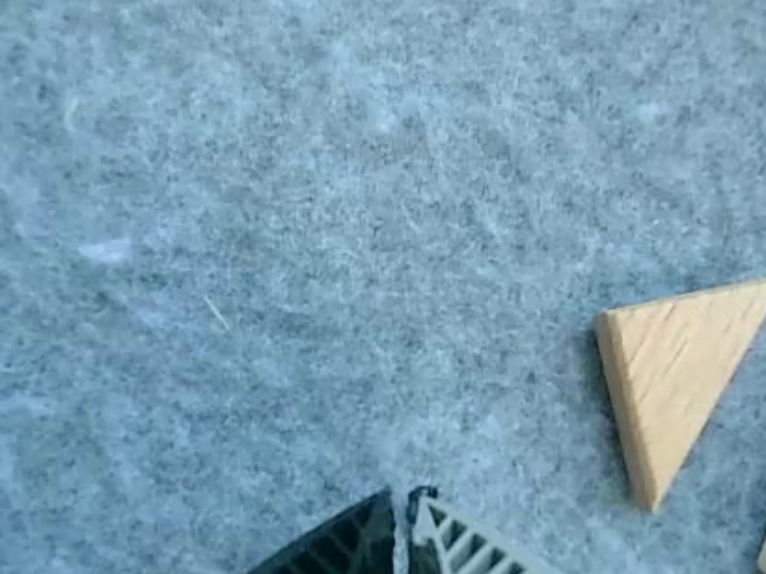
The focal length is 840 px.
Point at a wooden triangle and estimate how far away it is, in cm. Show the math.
Pixel: (673, 351)
Opposite edges: (597, 325), (720, 394)
Size in pixels = √((720 − 597)² + (394 − 325)²) = 141 px
Real size ≈ 2.4 cm
Depth = focal length × real size ÷ size in pixels = 840 × 2.4 ÷ 141 = 14.3 cm
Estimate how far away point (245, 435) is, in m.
0.13
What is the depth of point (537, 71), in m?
0.15
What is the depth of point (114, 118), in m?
0.14
